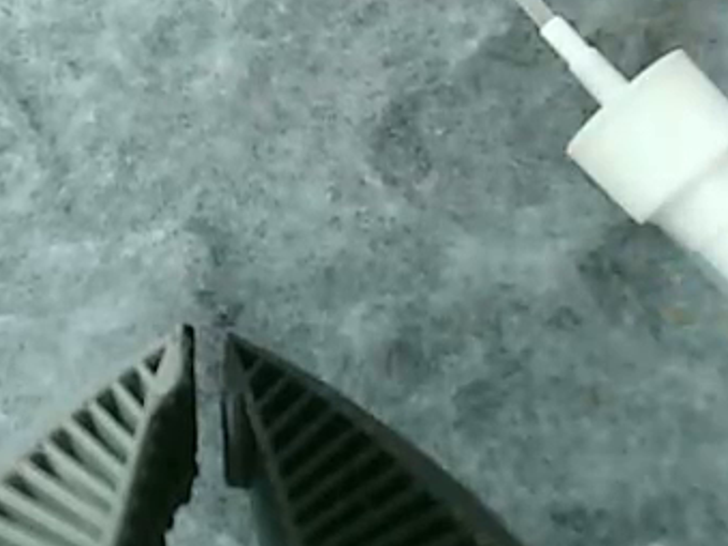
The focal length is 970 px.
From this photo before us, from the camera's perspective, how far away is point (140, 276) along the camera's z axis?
0.491 ft

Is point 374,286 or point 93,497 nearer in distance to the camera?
point 93,497

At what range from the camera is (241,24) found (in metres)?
0.159

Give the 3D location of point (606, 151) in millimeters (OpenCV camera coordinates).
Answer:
(35, -17, 141)

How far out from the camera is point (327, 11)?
0.523 ft

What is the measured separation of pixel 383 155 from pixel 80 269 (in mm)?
51

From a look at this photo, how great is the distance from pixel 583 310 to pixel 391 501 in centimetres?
5.9

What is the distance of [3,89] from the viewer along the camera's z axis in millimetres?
156

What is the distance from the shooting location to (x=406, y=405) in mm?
147

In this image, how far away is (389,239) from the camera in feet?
0.498

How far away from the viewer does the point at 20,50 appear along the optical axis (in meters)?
0.157

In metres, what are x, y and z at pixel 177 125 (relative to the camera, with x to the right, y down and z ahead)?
(-0.030, -0.024, 0.155)

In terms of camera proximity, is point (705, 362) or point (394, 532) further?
point (705, 362)

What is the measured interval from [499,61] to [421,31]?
0.014 metres

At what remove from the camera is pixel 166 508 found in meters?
0.117

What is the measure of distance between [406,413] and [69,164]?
0.067m

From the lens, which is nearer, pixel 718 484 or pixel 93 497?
pixel 93 497

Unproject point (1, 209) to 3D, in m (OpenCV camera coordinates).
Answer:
(-0.058, -0.010, 0.152)

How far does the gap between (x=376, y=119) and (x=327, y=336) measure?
0.036m

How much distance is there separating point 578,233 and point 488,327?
0.021m

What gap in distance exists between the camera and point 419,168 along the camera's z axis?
0.506 feet
